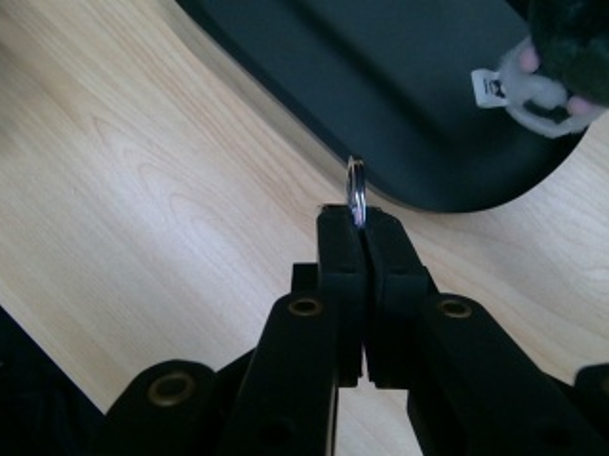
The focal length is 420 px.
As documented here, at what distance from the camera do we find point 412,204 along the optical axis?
25.0 cm

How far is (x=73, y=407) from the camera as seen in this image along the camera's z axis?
345 millimetres

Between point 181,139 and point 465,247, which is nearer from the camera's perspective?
point 465,247

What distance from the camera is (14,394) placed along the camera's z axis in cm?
35.0

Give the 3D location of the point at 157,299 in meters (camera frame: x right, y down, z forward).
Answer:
(-0.097, 0.047, 0.277)

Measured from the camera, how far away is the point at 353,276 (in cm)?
7.9

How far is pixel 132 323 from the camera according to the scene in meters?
0.28

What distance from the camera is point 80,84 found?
0.29 meters

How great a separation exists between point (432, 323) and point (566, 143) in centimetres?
21.7

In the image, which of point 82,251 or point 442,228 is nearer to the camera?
point 442,228

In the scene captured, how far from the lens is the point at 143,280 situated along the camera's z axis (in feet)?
0.91

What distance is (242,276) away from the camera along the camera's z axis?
269mm

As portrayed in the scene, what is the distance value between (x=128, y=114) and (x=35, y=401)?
0.827 ft

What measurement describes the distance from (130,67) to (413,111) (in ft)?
0.62

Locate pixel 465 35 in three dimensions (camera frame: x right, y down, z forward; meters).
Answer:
(0.099, -0.119, 0.251)

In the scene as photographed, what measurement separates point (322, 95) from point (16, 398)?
13.67 inches

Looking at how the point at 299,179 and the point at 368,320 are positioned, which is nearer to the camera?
the point at 368,320
